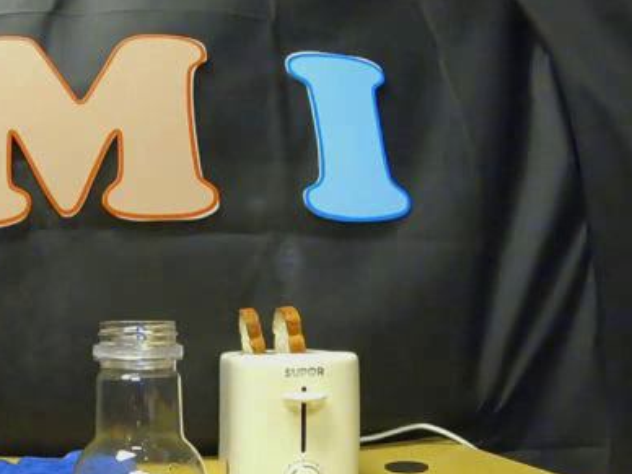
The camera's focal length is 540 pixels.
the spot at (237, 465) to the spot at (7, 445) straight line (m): 0.351
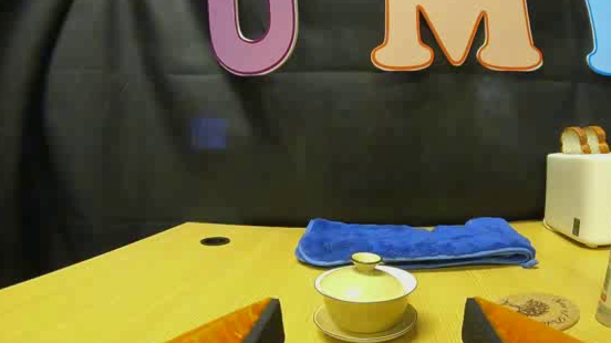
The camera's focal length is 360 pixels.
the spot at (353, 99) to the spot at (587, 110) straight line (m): 0.475
